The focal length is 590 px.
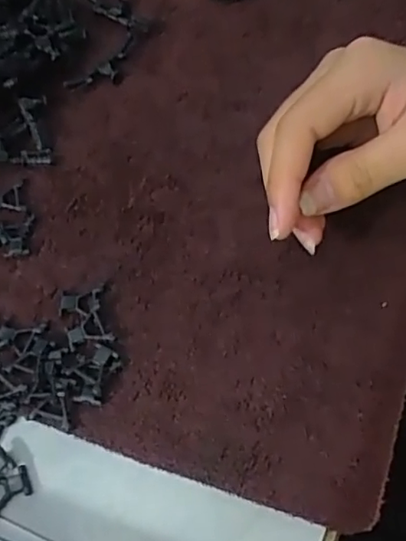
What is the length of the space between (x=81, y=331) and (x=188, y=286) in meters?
0.052

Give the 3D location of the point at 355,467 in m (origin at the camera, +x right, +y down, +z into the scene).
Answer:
(0.062, 0.080, 0.239)

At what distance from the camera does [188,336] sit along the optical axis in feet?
0.870

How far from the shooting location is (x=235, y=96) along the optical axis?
31.7 centimetres

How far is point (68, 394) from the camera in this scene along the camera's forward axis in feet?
0.833

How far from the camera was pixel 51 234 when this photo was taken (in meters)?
0.289

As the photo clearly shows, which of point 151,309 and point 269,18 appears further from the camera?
point 269,18

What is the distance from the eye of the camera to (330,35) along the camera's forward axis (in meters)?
0.331

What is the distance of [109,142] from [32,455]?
155 millimetres

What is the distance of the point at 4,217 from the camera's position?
11.53 inches

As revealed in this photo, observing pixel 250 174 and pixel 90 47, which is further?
pixel 90 47

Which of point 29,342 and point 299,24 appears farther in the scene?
point 299,24

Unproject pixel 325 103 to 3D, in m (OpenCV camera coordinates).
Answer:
(0.048, -0.065, 0.228)

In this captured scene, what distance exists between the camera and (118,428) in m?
0.250

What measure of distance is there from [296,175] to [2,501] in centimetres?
17.7

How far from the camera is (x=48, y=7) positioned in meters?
0.337

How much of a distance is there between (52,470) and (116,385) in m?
0.042

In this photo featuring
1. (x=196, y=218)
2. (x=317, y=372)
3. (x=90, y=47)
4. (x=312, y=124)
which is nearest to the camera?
(x=312, y=124)

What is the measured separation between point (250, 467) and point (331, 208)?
0.365 ft

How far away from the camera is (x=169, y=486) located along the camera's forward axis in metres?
0.243

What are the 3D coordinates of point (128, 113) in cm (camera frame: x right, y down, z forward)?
(-3.9, -8.3, 31.4)

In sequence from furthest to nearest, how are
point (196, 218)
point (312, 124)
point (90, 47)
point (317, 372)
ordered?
point (90, 47) > point (196, 218) > point (317, 372) > point (312, 124)

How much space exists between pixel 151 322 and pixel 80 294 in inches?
1.40
